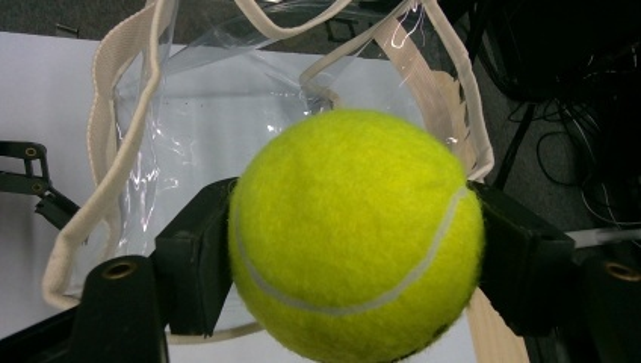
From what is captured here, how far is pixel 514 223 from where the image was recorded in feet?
0.240

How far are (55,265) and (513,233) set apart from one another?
0.130 meters

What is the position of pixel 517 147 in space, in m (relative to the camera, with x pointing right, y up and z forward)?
(0.848, 0.144, 1.401)

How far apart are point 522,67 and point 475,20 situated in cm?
36.1

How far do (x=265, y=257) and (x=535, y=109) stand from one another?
1.809 metres

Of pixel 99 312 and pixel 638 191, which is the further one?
pixel 638 191

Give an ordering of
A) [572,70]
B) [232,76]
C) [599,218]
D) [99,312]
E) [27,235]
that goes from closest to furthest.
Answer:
[99,312]
[27,235]
[232,76]
[572,70]
[599,218]

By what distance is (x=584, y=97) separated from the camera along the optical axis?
1.503 m

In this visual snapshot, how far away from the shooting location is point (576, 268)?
6.6 cm

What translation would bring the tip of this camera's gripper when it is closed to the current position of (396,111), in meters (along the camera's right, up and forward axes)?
(0.092, 0.098, 0.317)

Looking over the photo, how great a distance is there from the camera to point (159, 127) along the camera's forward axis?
0.333 m

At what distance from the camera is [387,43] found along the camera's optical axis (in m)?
0.300

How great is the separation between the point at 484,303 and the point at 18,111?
0.552 m

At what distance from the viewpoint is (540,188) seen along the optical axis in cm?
141.1

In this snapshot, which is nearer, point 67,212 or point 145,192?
point 67,212

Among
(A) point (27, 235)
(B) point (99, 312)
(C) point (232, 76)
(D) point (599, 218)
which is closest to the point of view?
(B) point (99, 312)

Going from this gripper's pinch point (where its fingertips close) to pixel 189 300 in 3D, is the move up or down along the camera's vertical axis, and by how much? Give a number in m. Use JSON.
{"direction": "down", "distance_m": 0.018}

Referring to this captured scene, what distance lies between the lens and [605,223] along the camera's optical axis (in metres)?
1.449

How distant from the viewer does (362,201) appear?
6.6 cm

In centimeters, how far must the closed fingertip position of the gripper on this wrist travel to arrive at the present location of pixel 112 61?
16.4

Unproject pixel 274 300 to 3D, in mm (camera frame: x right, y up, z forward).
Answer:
(-10, -25, 70)

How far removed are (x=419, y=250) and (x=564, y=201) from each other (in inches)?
68.18

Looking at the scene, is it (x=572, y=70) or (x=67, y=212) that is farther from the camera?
(x=572, y=70)

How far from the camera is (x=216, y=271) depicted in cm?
7.6

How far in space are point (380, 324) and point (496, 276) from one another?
3.4cm

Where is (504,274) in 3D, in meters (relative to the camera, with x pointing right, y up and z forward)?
(0.043, -0.022, 0.076)

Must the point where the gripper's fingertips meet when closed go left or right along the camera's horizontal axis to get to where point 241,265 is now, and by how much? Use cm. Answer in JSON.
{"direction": "left", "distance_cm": 2.7}
